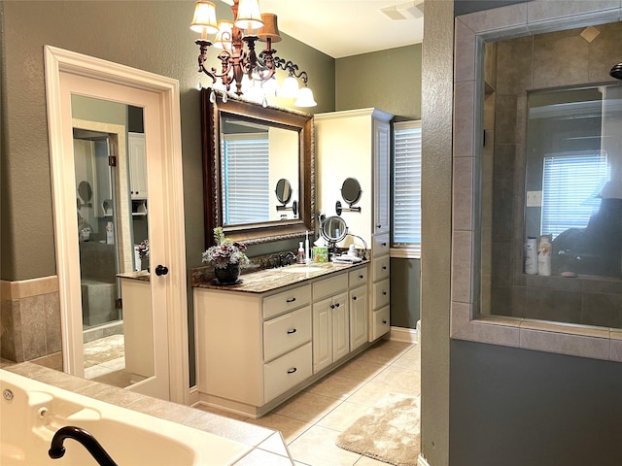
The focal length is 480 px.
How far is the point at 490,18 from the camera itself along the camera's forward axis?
193 cm

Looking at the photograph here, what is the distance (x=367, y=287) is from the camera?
429 centimetres

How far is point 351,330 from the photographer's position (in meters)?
4.02

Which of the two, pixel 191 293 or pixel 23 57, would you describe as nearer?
pixel 23 57

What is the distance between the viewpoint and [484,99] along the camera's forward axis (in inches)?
83.0

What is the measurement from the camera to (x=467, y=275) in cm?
206

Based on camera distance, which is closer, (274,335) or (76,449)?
(76,449)

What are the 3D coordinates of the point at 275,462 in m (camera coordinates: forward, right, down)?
(1.38, -0.10, 0.66)

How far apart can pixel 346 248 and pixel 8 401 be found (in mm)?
2959

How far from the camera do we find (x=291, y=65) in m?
3.88

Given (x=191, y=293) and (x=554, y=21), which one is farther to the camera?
(x=191, y=293)

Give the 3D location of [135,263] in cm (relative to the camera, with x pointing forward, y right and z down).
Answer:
(286, -104, 18)

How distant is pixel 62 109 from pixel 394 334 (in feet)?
11.3

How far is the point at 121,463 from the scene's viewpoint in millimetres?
1601

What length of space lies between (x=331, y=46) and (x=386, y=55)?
538mm

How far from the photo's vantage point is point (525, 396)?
6.44ft

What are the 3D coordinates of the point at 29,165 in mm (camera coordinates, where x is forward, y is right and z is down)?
(2252, -1309, -314)

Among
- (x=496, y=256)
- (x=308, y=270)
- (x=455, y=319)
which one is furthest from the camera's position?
(x=308, y=270)

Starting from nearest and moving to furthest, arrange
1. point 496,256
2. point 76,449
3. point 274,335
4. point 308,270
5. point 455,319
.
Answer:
point 76,449 < point 455,319 < point 496,256 < point 274,335 < point 308,270

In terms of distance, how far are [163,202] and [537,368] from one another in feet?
7.31

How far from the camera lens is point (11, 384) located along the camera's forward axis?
75.5 inches

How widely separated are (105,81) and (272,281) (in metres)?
1.58

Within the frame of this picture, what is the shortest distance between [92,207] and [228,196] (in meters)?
1.04
